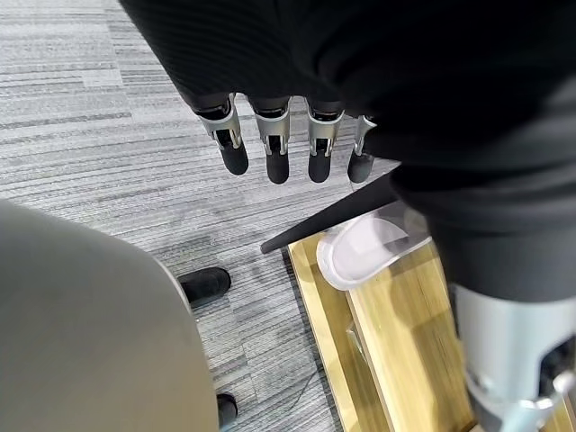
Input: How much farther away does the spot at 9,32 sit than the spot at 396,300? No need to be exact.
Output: 17cm
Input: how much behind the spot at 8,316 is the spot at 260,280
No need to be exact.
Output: 55cm
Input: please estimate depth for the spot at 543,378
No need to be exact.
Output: 6cm
